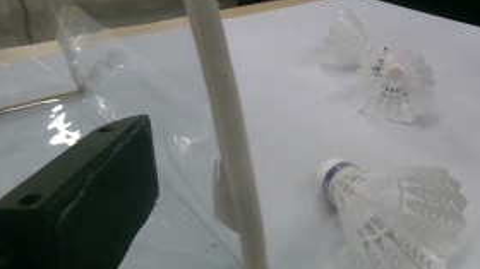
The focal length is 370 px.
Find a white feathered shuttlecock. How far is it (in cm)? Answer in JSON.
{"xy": [354, 47], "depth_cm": 37.7}
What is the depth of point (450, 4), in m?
0.865
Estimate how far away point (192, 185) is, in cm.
22.8
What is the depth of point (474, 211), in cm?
22.3
